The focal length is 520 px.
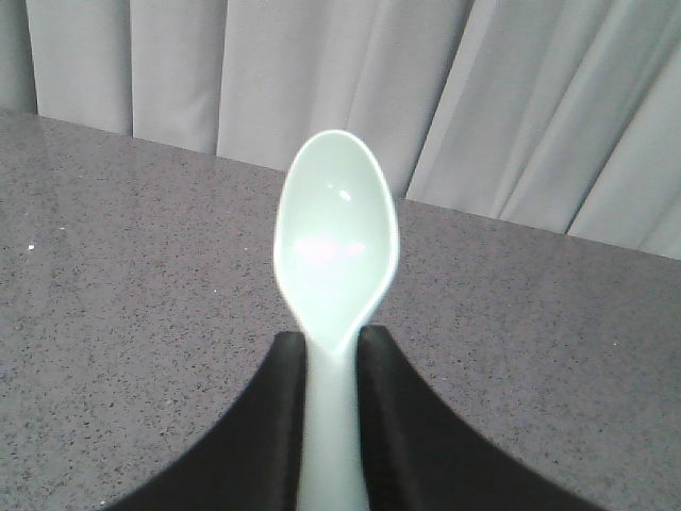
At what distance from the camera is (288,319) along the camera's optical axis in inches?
20.03

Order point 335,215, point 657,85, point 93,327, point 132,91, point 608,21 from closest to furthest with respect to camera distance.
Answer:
point 335,215
point 93,327
point 608,21
point 657,85
point 132,91

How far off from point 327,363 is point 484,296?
0.518 meters

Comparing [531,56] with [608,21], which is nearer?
[608,21]

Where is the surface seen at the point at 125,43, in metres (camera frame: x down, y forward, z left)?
(-0.239, 0.660, 0.254)

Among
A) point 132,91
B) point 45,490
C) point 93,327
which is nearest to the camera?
point 45,490

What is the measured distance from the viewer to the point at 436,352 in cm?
51.1

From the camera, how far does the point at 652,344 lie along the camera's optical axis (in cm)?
57.7

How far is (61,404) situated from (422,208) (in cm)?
48.7

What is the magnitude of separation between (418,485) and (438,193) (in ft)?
2.224

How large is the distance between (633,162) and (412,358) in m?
0.394

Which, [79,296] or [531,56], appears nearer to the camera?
[79,296]

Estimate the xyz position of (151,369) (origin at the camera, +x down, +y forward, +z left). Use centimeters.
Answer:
(11.3, 43.9, 14.7)

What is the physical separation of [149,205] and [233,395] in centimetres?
28.1

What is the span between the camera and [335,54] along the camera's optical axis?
64.9 cm

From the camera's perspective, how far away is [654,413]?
0.499 meters

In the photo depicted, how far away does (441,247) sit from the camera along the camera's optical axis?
25.73 inches

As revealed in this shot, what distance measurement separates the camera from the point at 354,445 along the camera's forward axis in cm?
11.3

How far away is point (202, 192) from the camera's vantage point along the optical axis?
65.7cm

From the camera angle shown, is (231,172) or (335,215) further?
(231,172)

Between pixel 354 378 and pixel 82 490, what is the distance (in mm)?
323

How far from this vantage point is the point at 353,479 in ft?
0.320

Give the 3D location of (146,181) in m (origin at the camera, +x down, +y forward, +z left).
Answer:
(-0.065, 0.654, 0.226)
